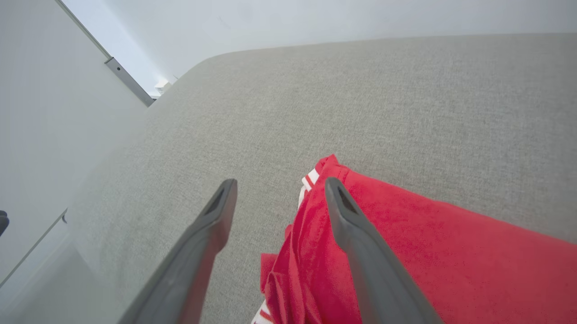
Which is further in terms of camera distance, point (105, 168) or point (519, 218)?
point (105, 168)

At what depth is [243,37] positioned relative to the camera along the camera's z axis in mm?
623

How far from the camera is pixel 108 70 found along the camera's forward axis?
93.9cm

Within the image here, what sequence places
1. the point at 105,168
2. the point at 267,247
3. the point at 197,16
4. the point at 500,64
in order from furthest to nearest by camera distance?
the point at 197,16, the point at 105,168, the point at 500,64, the point at 267,247

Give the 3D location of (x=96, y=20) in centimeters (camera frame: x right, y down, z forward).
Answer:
(-76.9, -63.3, 83.9)

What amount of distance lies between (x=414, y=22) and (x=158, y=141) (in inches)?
20.12

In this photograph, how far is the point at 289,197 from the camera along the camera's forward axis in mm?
203

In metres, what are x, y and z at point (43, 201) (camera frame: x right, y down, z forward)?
(-0.981, 0.091, 0.840)

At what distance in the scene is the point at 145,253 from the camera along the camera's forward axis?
0.808 feet

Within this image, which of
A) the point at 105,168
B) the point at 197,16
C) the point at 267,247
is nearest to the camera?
the point at 267,247

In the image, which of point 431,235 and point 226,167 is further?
point 226,167

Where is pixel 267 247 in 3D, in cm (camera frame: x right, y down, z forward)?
(-1.8, 5.8, 18.7)

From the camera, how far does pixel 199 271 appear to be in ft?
0.218

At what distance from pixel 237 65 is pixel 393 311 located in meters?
0.464

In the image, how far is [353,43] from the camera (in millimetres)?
338

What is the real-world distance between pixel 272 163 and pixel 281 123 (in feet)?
0.189

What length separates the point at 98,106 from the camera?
0.934m

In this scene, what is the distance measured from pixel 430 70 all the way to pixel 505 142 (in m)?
0.116

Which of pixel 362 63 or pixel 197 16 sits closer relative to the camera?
pixel 362 63

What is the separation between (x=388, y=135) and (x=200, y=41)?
755mm

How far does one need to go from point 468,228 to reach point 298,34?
573mm

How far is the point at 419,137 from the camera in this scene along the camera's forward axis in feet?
0.617

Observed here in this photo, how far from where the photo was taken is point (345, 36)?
0.491m
